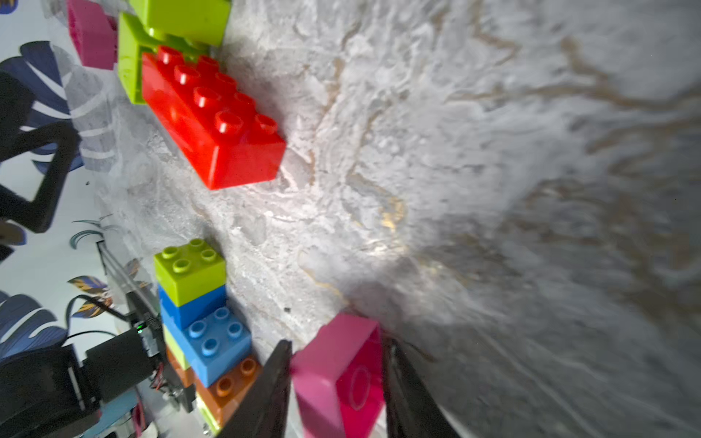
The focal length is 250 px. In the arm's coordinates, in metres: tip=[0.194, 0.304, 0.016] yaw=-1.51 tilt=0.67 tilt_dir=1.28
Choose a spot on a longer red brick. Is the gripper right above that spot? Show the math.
Longer red brick: pixel (212, 118)
Going straight down, the gripper lands at: (341, 354)
Error right in the picture ≈ -0.047 m
Error up in the picture ≈ 0.082 m
Picture right, in the arm's axes = (cos(yaw), sin(yaw)) = (cos(-1.51), sin(-1.51)) = (0.061, -0.998)
Picture up, in the arm's axes = (-sin(yaw), cos(yaw)) = (0.998, 0.061)
Move = error right × picture right + error up × picture up = -0.047 × (0.061, -0.998) + 0.082 × (0.998, 0.061) = (0.079, 0.052) m
Target = tip + move = (0.194, 0.304) + (0.079, 0.052) = (0.273, 0.356) m
Distance to move = √(0.079² + 0.052²) = 0.095 m
Lined up (within 0.02 m)? 0.095 ≥ 0.02, so no
